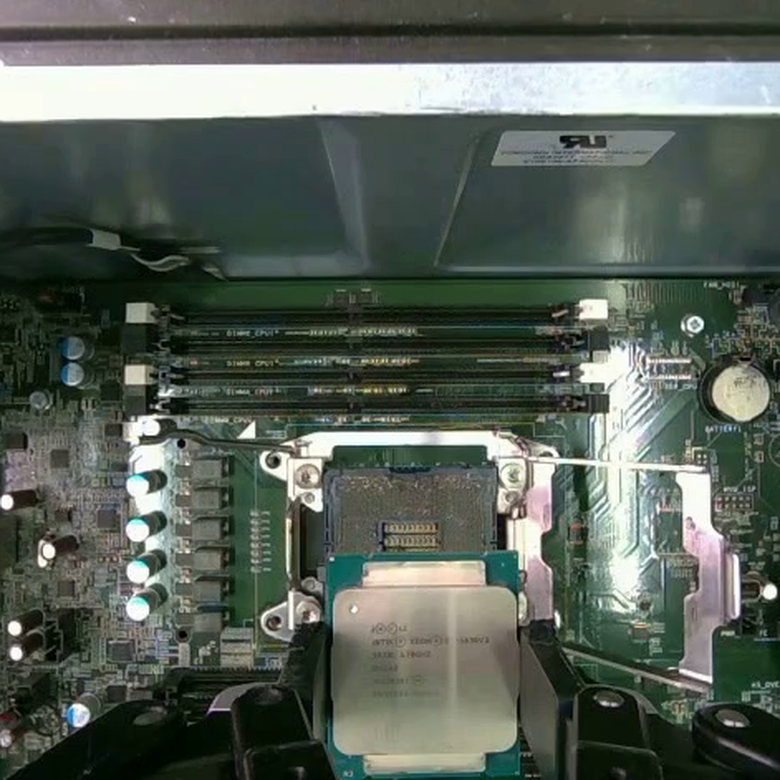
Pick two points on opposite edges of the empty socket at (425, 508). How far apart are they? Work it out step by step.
Real size ≈ 5.8 cm
Edges: (323, 511), (494, 507)
Size in the image = √((494 − 323)² + (511 − 507)²) = 171 px
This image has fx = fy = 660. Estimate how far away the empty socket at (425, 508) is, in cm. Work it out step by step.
Depth = focal length × real size ÷ size in the image = 660 × 5.8 ÷ 171 = 22.4 cm
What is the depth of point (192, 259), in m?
0.212
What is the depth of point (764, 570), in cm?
22.7
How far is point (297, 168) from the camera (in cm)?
12.9
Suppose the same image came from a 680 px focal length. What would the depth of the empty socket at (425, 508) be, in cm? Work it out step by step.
Depth = focal length × real size ÷ size in the image = 680 × 5.8 ÷ 171 = 23.1 cm
